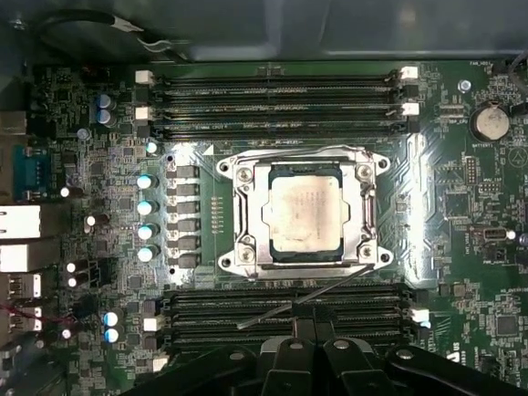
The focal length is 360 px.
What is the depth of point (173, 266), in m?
0.215
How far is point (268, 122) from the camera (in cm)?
21.7
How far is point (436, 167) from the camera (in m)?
0.221
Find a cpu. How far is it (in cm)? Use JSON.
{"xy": [304, 213], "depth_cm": 20.9}
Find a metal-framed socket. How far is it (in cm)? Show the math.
Pixel: (243, 214)
Endpoints: (233, 214), (375, 210)
Apparent size = sqrt((375 - 233)^2 + (214 - 210)^2) = 142 px
Actual size ≈ 8.4 cm
Depth = focal length * actual size / apparent size = 360 * 8.4 / 142 = 21.3 cm
